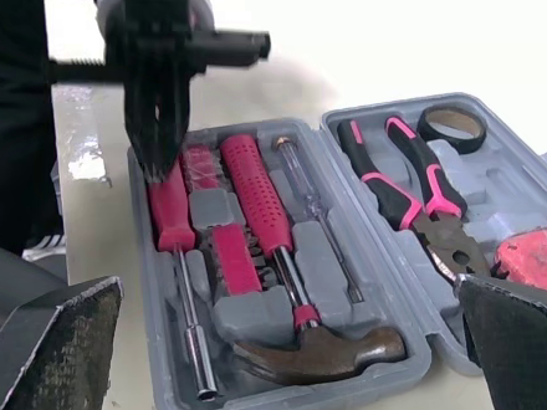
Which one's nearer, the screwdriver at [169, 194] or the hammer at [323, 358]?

hammer

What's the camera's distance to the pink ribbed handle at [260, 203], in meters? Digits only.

0.271

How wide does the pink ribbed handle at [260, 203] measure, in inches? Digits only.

0.8

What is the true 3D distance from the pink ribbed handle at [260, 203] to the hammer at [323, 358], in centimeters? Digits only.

10.1

